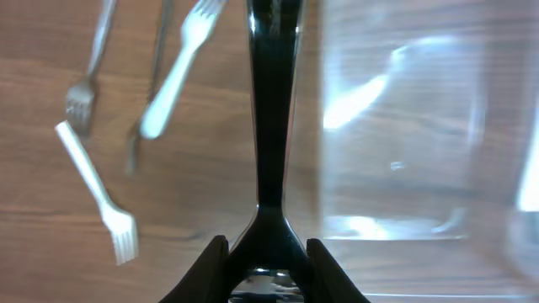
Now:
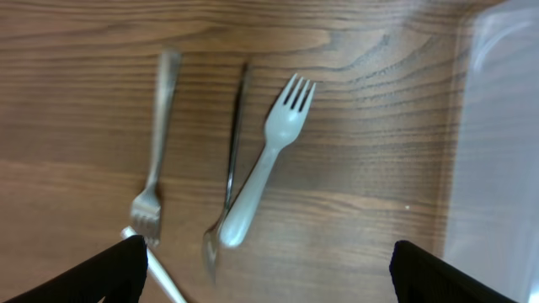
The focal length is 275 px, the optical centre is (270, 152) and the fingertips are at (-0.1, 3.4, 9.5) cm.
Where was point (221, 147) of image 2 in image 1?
[149, 49]
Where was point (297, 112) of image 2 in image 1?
[206, 18]
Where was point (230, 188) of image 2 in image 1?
[154, 84]
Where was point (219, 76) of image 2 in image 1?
out of view
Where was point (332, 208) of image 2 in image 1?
[235, 106]
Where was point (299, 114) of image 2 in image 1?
[207, 20]
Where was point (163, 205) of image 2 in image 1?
[97, 100]
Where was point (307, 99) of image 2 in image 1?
[216, 9]
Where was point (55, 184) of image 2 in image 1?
[3, 80]
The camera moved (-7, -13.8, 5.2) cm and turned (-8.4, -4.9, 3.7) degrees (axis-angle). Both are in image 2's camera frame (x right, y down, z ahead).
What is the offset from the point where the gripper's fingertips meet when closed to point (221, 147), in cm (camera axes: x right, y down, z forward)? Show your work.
Same point in image 1: (149, 49)
Lens distortion: small
Without the rotation = (149, 49) rotated by (8.4, 4.9, -3.7) degrees = (161, 13)
Shift in y = 13 - 147 = -134 px
Pixels from centre = 13 - 152 = -139 px
Depth = (focal length × move down - pixels from centre × move ahead) / shift = (275 × (-13.8) - (-139) × 5.2) / (-134) = (-3795 - (-722.8)) / (-134) = -3072.2 / (-134) = 22.9 cm
Right of the camera = (x - centre x) × depth / focal length = (221 - 270) × 22.9 / 275 = -4.1 cm
Down from the camera = (y - centre y) × depth / focal length = (147 - 152) × 22.9 / 275 = -0.4 cm
Offset = (right, down, depth) - fingertips = (-4.1, -0.4, 22.9) - (-0.1, 3.4, 9.5) = (-4.0, -3.8, 13.4) cm
Between the fingers? no
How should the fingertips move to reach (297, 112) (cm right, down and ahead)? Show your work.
Same point in image 1: (206, 18)
Lens distortion: small
Without the rotation = (206, 18) rotated by (8.4, 4.9, -3.7) degrees = (216, -29)
Shift in y = -29 - 112 = -141 px
Pixels from centre = -29 - 152 = -181 px
Depth = (focal length × move down - pixels from centre × move ahead) / shift = (275 × (-13.8) - (-181) × 5.2) / (-141) = (-3795 - (-941.2)) / (-141) = -2853.8 / (-141) = 20.2 cm
Right of the camera = (x - centre x) × depth / focal length = (297 - 270) × 20.2 / 275 = 2.0 cm
Down from the camera = (y - centre y) × depth / focal length = (112 - 152) × 20.2 / 275 = -2.9 cm
Offset = (right, down, depth) - fingertips = (2.0, -2.9, 20.2) - (-0.1, 3.4, 9.5) = (2.1, -6.3, 10.7) cm
Between the fingers? no
